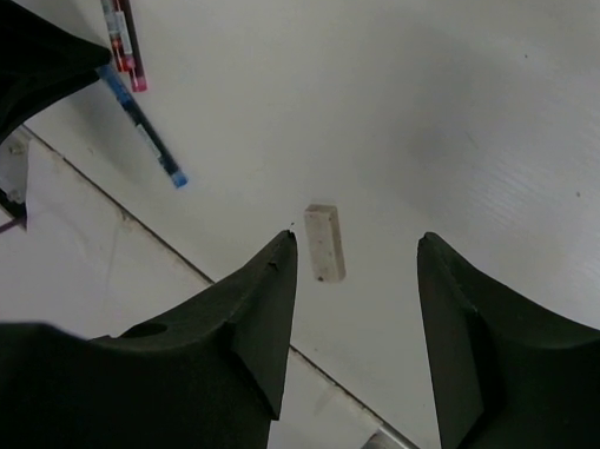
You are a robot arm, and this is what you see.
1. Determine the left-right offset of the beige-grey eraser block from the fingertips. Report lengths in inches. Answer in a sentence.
It's 1.0 inches to the left.
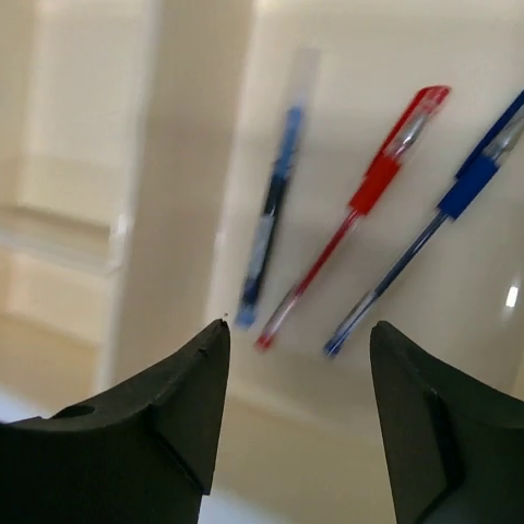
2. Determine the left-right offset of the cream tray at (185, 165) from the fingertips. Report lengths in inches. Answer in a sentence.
It's 2.1 inches to the left.
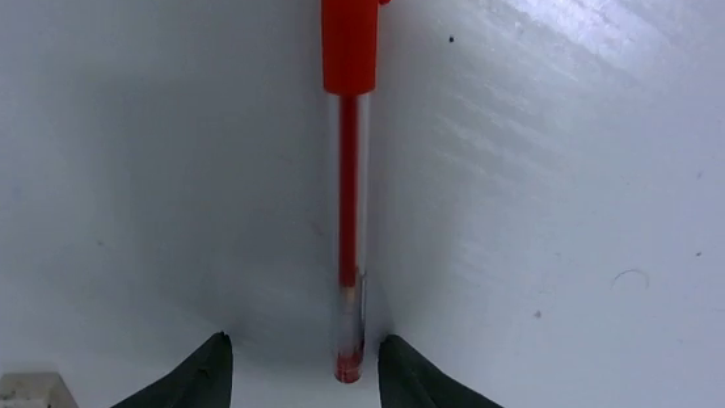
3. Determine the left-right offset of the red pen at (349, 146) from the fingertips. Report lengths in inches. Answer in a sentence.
It's 0.4 inches to the right.
